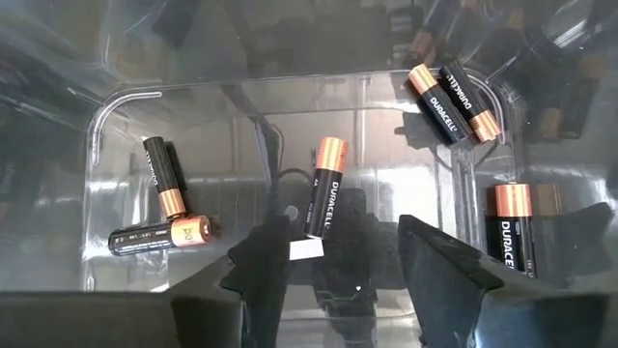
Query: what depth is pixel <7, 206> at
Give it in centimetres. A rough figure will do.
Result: 18 centimetres
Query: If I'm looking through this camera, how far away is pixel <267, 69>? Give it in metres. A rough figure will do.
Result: 0.18 metres
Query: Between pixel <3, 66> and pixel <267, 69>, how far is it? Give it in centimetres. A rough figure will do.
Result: 14 centimetres
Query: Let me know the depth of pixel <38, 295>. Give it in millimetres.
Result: 36 millimetres
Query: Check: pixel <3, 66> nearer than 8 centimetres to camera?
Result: No
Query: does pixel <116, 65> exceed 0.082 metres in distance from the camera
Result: Yes
